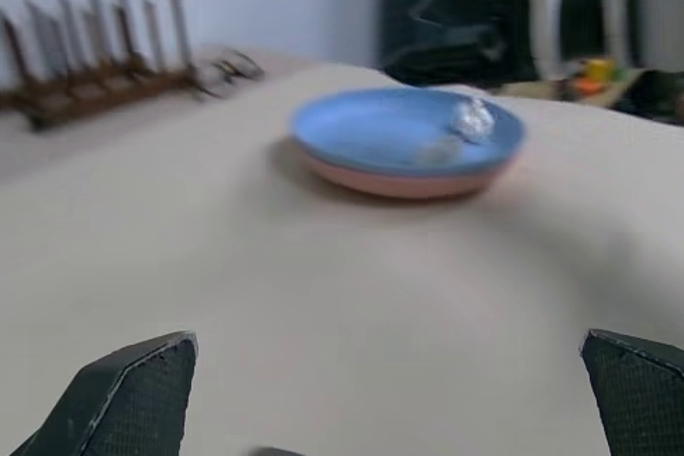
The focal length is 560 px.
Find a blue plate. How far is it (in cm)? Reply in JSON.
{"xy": [373, 130], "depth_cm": 50.3}
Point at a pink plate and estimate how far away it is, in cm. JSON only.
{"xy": [373, 183], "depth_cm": 39.6}
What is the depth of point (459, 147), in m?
0.479
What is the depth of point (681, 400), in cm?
7.3
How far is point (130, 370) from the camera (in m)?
0.075
